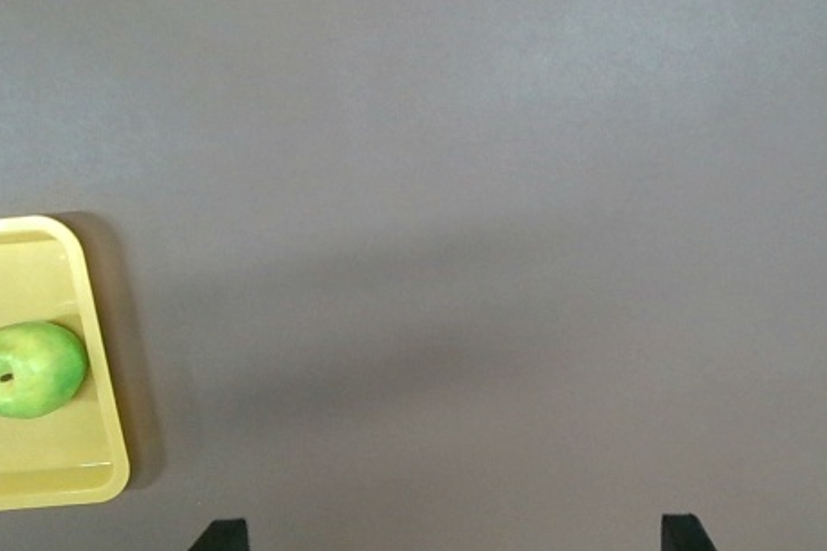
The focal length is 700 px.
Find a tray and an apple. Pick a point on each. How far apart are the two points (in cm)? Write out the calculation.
Tray: at (11, 481), depth ≈ 65.1 cm
Apple: at (26, 369), depth ≈ 56.9 cm
Gap across the image ≈ 13.6 cm
Depth gap = 65.1 - 56.9 = 8.2 cm
Distance = √(gap across the image² + depth gap²) = √(13.6² + 8.2²) = 15.9 cm
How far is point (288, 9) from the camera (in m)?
0.567
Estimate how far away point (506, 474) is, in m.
0.646
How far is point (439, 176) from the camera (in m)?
0.591
